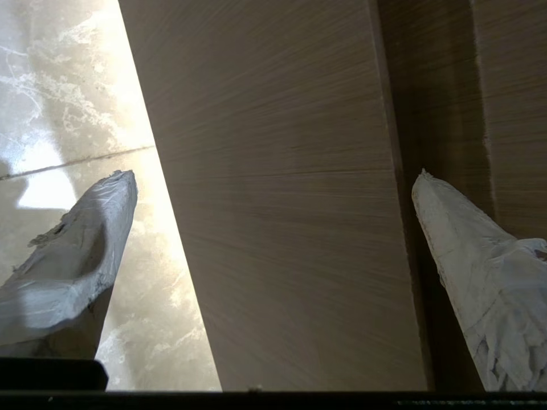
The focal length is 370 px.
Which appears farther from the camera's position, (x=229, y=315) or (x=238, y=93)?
(x=229, y=315)

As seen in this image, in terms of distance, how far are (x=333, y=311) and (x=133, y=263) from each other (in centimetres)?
40.5

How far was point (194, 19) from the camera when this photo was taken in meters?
0.224

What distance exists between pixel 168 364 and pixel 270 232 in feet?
1.434

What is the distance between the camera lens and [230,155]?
23.5 cm

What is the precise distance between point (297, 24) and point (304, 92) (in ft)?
0.095

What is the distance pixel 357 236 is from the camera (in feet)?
0.555

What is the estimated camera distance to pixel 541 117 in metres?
0.108

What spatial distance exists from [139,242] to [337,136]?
17.13 inches

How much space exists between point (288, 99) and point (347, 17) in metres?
0.049

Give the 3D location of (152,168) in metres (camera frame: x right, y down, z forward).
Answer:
(-0.181, -0.054, 0.535)

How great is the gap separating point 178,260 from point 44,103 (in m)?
0.285

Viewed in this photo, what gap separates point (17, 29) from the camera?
434mm

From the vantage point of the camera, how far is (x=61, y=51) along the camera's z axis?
18.21 inches

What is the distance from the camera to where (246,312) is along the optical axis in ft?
0.878

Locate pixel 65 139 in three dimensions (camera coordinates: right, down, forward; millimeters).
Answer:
(-277, -88, 466)

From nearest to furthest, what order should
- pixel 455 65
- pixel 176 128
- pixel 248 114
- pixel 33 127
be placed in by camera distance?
pixel 455 65
pixel 248 114
pixel 176 128
pixel 33 127

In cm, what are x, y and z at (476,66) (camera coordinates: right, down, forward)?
(6.2, -4.3, 11.7)

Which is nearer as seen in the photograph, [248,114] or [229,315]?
[248,114]

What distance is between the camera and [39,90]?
448mm

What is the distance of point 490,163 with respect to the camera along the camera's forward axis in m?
0.122

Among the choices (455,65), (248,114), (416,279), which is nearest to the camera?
(455,65)

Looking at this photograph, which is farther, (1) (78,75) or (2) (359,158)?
(1) (78,75)
